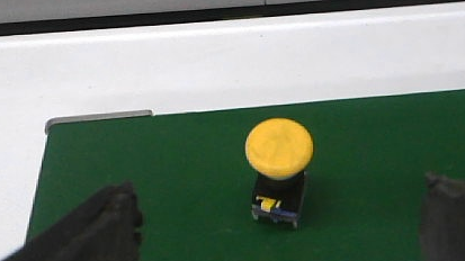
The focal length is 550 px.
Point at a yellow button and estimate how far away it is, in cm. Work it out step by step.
Position in the image: (278, 146)
Edge pixels: (246, 148), (312, 148)
Size in the image = 312 - 246 = 66 px
Physical size: about 3.7 cm
Distance = focal length * physical size / size in the image = 550 * 3.7 / 66 = 30.8 cm
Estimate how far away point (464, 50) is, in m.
0.54
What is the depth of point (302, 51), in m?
0.55
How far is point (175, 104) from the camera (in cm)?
50.6
